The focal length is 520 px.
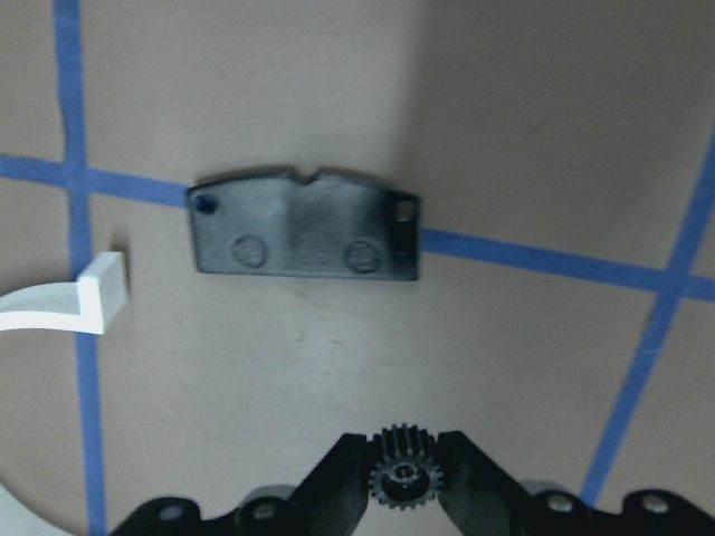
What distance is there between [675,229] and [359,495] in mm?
161

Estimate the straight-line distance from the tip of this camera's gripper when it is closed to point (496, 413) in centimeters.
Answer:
9.3

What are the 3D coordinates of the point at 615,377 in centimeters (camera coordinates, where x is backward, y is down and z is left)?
(-22.9, 4.8, -11.3)

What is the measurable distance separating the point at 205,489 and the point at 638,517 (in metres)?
0.22

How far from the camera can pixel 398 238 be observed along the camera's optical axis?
197 millimetres

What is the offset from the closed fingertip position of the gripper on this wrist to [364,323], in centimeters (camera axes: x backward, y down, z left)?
(-6.3, -3.5, 1.1)

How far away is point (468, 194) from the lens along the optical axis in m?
0.20

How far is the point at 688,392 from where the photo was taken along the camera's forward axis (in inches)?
9.09

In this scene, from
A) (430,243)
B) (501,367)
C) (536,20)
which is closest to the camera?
(536,20)

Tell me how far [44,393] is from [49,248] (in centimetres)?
7.5

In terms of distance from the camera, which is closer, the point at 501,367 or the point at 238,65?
the point at 238,65

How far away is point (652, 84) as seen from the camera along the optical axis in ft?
0.60

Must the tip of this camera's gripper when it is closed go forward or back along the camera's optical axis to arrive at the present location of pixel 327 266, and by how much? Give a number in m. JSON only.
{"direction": "forward", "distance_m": 0.041}

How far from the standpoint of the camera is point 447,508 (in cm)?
11.0

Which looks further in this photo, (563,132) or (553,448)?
(553,448)

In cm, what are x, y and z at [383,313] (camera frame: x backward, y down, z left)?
(-22.1, 1.8, -1.0)

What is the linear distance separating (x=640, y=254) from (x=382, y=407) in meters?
0.13

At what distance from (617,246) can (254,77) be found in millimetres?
154

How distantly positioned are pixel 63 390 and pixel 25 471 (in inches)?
2.32

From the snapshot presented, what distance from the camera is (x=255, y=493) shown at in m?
0.11

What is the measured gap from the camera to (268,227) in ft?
0.65

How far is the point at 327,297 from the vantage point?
21.9 centimetres

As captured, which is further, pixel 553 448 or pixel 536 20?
pixel 553 448

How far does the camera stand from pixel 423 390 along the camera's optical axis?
234mm

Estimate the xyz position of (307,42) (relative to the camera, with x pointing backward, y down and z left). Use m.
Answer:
(-0.183, -0.080, 0.019)

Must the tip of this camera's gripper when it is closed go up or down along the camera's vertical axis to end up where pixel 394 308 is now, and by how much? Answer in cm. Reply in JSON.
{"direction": "up", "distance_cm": 4.1}

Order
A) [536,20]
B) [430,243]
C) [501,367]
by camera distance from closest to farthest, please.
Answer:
1. [536,20]
2. [430,243]
3. [501,367]
